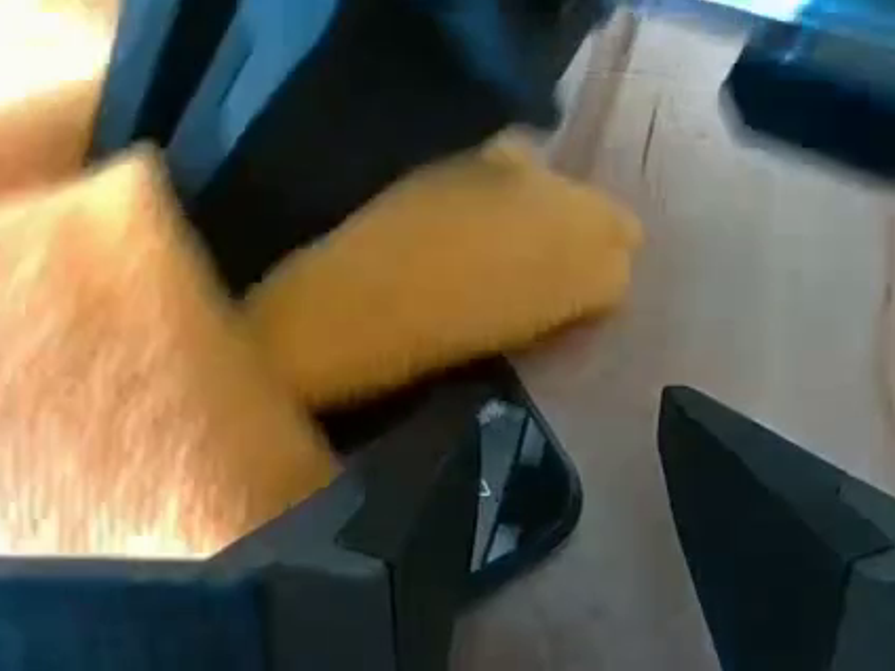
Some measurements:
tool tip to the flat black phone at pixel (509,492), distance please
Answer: 1.5 cm.
